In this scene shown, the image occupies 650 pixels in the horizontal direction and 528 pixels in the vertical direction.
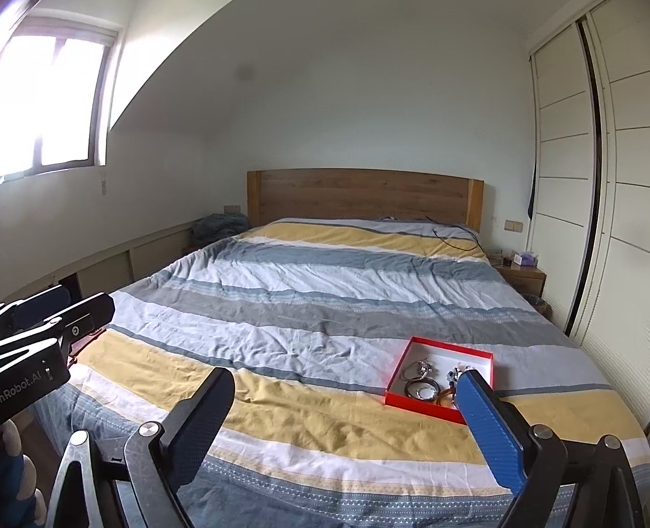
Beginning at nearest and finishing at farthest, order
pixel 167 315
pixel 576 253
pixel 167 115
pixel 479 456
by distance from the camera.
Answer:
1. pixel 479 456
2. pixel 167 315
3. pixel 576 253
4. pixel 167 115

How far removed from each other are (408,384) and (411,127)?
1.966 m

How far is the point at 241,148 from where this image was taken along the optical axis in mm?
2225

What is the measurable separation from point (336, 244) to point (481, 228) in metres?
1.206

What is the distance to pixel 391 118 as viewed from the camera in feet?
6.347

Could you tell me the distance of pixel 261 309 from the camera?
0.870 metres

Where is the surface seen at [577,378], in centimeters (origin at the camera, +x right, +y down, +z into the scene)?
(61.5, 26.3, 44.2)

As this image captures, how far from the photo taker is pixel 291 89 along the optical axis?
2.022m

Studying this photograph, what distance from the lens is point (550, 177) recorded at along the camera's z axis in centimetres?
152.7

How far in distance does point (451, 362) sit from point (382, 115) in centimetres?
194.5

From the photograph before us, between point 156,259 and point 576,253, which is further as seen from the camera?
point 156,259

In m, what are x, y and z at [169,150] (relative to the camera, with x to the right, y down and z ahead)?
(-1.184, -0.877, 1.792)

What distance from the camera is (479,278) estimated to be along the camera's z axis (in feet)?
3.943

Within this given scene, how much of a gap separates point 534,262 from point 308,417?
82.36 inches

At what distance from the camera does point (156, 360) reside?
0.570 m

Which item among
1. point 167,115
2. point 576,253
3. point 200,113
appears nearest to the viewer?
point 576,253

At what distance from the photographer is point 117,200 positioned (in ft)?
4.627

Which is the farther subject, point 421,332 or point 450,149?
point 450,149

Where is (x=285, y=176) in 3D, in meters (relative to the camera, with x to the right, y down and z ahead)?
(-0.317, -0.702, 2.171)

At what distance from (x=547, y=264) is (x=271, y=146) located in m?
2.329

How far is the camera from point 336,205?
213.4cm

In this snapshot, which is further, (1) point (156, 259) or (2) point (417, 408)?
(1) point (156, 259)

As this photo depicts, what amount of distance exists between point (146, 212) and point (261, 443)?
6.151 ft
